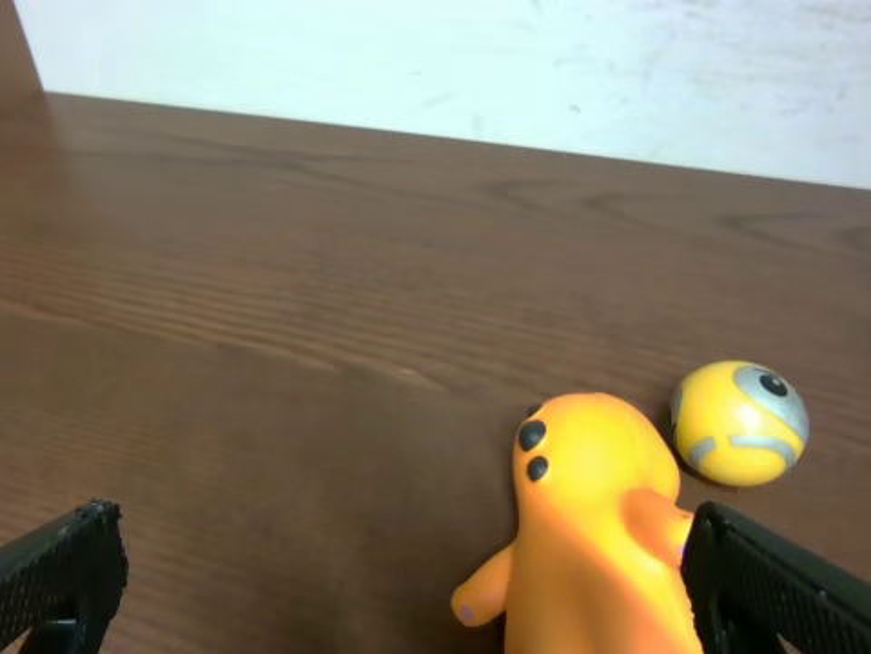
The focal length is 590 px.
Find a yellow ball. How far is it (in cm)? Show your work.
Location: (737, 407)
Endpoints: (741, 362), (741, 485)
Span in pixels = 485 − 362 = 123 px
True span ≈ 5.6 cm
Depth = focal length × true span ÷ span in pixels = 590 × 5.6 ÷ 123 = 26.9 cm
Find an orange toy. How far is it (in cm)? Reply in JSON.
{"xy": [583, 582], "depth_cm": 18.8}
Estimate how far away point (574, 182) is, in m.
0.53
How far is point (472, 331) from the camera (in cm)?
36.8
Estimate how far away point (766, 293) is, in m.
0.41
